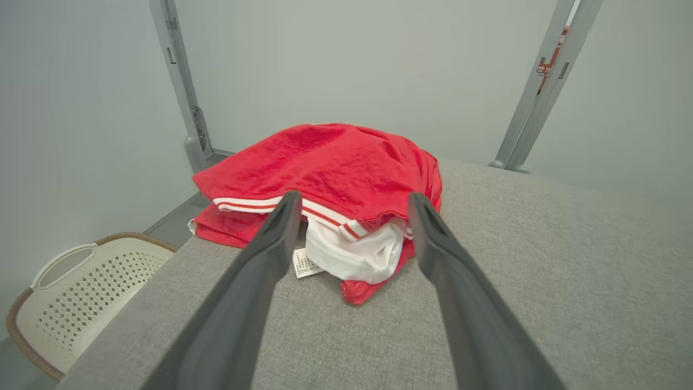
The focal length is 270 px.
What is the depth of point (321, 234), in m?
0.24
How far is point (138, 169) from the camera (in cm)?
60.3
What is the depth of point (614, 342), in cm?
20.3
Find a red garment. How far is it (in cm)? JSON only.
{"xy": [354, 167], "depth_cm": 25.8}
